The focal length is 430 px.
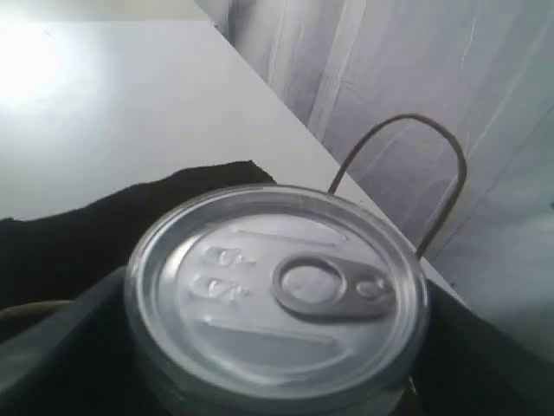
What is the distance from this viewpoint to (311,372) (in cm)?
7.2

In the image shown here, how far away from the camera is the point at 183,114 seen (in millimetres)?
785

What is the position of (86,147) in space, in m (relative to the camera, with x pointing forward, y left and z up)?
(0.661, 0.292, 0.065)

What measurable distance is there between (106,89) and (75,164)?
0.22m

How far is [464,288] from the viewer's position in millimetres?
696

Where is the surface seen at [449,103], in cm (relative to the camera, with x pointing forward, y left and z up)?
(67.6, -27.3, 13.6)

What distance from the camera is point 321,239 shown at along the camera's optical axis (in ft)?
0.32

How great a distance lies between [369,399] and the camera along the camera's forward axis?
0.07 m

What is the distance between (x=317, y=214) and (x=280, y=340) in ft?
0.12

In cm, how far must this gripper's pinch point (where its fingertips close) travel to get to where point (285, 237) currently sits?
3.1

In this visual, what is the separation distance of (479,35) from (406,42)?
6.02 inches

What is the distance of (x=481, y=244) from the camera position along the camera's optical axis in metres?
0.66

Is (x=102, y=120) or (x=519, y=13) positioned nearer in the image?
(x=519, y=13)

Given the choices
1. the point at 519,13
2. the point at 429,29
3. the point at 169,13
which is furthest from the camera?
the point at 169,13

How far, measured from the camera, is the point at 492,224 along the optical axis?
633 millimetres

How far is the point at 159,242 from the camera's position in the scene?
0.09 m

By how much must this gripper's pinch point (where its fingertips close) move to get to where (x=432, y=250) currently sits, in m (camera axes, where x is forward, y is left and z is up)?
(0.626, -0.273, -0.074)

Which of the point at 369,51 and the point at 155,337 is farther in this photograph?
the point at 369,51

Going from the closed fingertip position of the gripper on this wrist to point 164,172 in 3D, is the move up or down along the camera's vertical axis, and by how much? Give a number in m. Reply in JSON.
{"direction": "up", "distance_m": 0.059}

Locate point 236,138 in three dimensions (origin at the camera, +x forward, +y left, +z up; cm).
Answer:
(76.7, 7.1, 9.3)

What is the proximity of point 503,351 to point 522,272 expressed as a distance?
0.63m

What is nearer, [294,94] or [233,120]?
[233,120]

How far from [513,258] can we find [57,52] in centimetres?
88.6

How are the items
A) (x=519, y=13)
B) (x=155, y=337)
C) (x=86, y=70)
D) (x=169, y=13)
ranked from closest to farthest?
(x=155, y=337) < (x=519, y=13) < (x=86, y=70) < (x=169, y=13)

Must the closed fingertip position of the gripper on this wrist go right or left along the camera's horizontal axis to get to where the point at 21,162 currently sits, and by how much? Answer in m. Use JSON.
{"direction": "left", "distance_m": 0.359}

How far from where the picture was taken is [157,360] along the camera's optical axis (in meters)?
0.07

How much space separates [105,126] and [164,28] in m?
0.43
